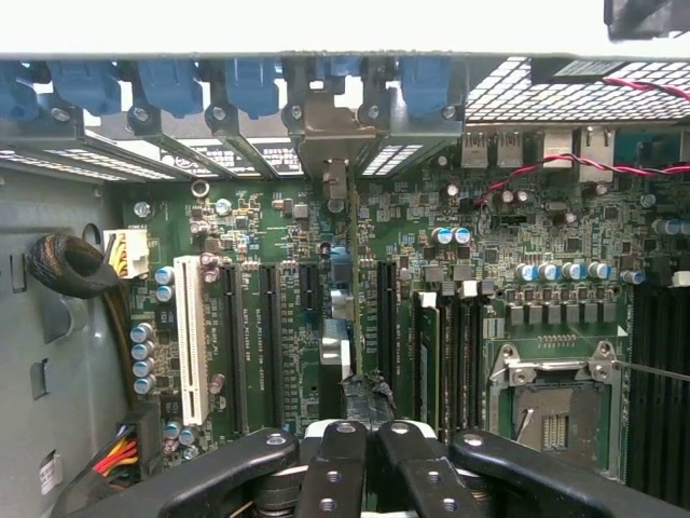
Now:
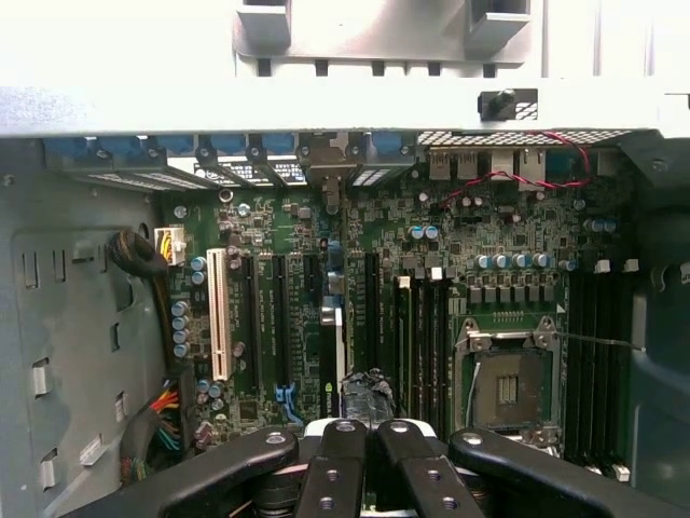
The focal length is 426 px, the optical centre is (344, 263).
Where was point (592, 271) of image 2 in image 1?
[666, 284]
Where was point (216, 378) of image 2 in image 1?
[187, 422]
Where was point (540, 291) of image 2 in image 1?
[599, 310]
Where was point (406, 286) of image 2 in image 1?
[432, 305]
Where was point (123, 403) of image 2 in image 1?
[54, 466]
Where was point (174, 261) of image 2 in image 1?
[130, 273]
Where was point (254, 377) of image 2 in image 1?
[237, 419]
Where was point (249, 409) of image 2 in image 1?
hidden
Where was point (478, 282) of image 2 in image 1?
[519, 298]
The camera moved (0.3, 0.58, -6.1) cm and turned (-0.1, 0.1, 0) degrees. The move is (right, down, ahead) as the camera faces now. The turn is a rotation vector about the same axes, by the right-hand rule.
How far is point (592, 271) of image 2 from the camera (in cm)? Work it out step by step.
Match in image 1: (666, 284)
Lens distortion: small
With the camera's turn undone = (666, 284) rotated by (0.1, -0.1, 0) degrees = (665, 283)
Disparity in x = 665 - 592 = 73 px
Pixels from centre = 665 - 344 = 321 px
Depth = (focal length · move right - pixels from centre · move ahead) / disparity = (426 · 0.3 - 321 · (-6.1)) / 73 = (127.8 - (-1958.1)) / 73 = 2085.9 / 73 = 28.6 cm
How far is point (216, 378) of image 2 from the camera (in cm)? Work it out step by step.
Match in image 1: (187, 422)
Lens distortion: small
With the camera's turn undone = (187, 422) rotated by (0.1, -0.1, 0) degrees = (186, 421)
Disparity in y = 421 - 378 = 43 px
Pixels from centre = 421 - 263 = 158 px
Depth = (focal length · move down - pixels from centre · move ahead) / disparity = (426 · 0.58 - 158 · (-6.1)) / 43 = (247.08 - (-963.8)) / 43 = 1210.88 / 43 = 28.2 cm
